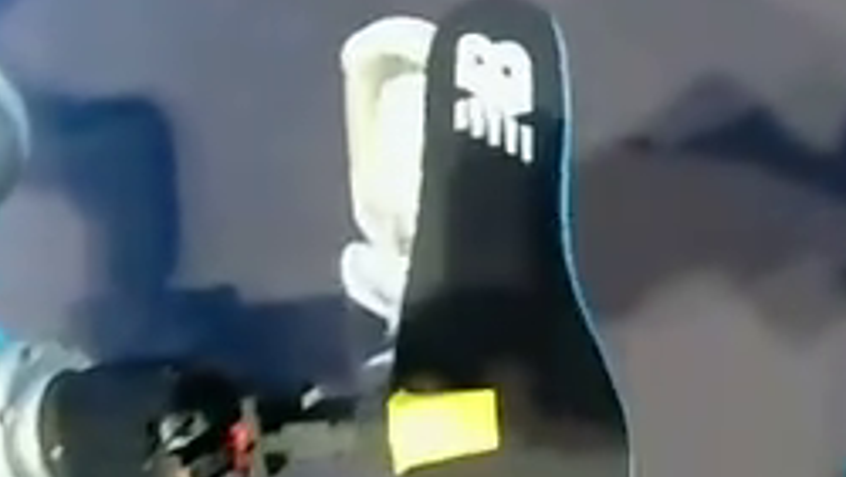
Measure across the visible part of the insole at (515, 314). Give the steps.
True size ~ 6.7 cm
Edges: (400, 331), (581, 305)
Apparent size = sqrt((581 - 400)**2 + (331 - 305)**2) = 183 px
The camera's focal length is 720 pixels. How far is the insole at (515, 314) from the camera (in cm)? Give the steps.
Distance from the camera = focal length * true size / apparent size = 720 * 6.7 / 183 = 26.4 cm
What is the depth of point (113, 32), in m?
0.54
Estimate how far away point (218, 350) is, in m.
0.55
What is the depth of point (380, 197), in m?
0.42
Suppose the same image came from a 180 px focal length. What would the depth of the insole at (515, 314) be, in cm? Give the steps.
Distance from the camera = focal length * true size / apparent size = 180 * 6.7 / 183 = 6.6 cm
